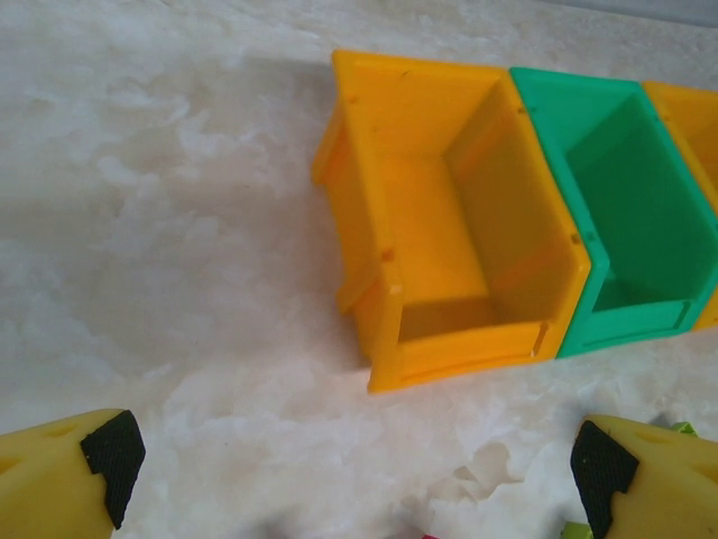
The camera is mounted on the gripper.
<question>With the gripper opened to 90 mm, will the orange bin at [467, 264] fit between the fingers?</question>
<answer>Nope</answer>
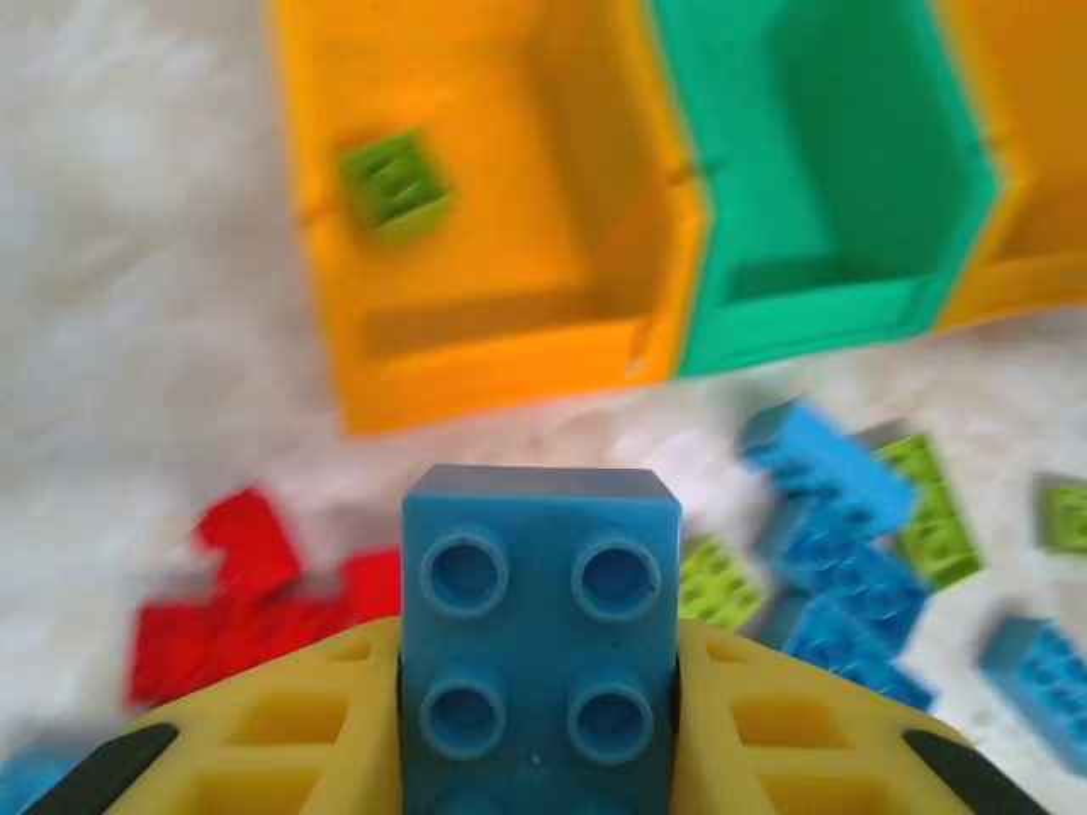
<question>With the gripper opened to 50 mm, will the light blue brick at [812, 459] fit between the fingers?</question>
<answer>Yep</answer>
